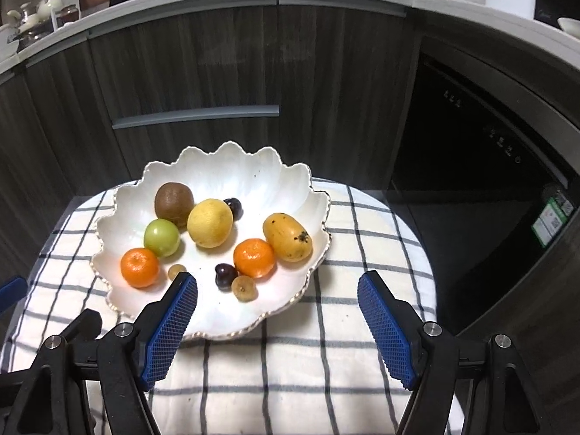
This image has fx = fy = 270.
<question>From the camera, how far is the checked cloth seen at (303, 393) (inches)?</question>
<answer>8.2 inches.</answer>
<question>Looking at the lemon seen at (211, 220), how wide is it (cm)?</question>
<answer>5.7 centimeters.</answer>
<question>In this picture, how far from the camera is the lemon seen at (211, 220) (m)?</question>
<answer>0.300 meters.</answer>
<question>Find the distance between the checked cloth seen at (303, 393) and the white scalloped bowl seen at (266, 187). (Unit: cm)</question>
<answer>27.1 centimeters.</answer>
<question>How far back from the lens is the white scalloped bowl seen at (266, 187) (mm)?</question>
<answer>382 millimeters.</answer>
